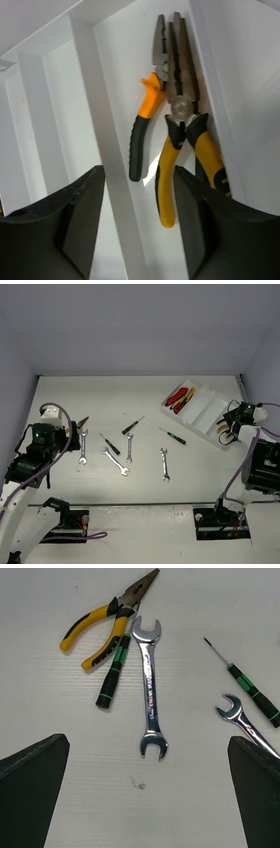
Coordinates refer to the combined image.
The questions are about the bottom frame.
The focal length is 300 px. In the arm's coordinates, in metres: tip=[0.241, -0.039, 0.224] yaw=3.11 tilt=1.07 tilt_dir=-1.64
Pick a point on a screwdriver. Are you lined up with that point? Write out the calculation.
Screwdriver: pixel (114, 669)
Going straight down, the gripper lands at: (140, 753)
Offset right in the image ~ -0.034 m
Offset up in the image ~ 0.101 m
Image right, in the arm's axes = (cos(yaw), sin(yaw)) = (cos(3.11), sin(3.11)) = (-1.000, 0.032)
Image up, in the arm's axes = (-sin(yaw), cos(yaw)) = (-0.032, -1.000)
Move = offset right * image right + offset up * image up = -0.034 * (-1.000, 0.032) + 0.101 * (-0.032, -1.000) = (0.031, -0.102) m
Target = tip + move = (0.241, -0.039) + (0.031, -0.102) = (0.272, -0.141) m
Length of the move = sqrt(0.031**2 + (-0.102)**2) = 0.107 m
Lined up (within 0.02 m)? 0.107 >= 0.02, so no
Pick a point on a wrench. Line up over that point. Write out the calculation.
Wrench: pixel (149, 688)
Going straight down, the gripper lands at: (140, 753)
Offset right in the image ~ 0.009 m
Offset up in the image ~ 0.080 m
Image right, in the arm's axes = (cos(yaw), sin(yaw)) = (cos(3.11), sin(3.11)) = (-1.000, 0.032)
Image up, in the arm's axes = (-sin(yaw), cos(yaw)) = (-0.032, -1.000)
Move = offset right * image right + offset up * image up = 0.009 * (-1.000, 0.032) + 0.080 * (-0.032, -1.000) = (-0.012, -0.080) m
Target = tip + move = (0.241, -0.039) + (-0.012, -0.080) = (0.229, -0.119) m
Length of the move = sqrt((-0.012)**2 + (-0.080)**2) = 0.081 m
Lined up to begin with (within 0.02 m)? 0.081 >= 0.02, so no
